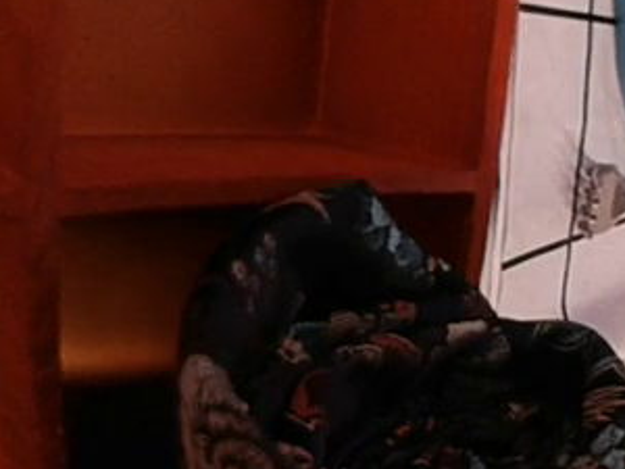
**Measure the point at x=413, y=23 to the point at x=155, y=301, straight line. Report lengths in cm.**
Just about 7.5 cm.

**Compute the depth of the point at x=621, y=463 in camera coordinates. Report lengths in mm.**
Looks like 77 mm.

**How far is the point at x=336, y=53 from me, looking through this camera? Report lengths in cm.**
Approximately 15.4 cm.

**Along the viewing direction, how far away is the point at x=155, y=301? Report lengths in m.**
0.136 m.

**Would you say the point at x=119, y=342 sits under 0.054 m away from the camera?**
No.

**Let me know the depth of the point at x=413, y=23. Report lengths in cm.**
13.7 cm or so.

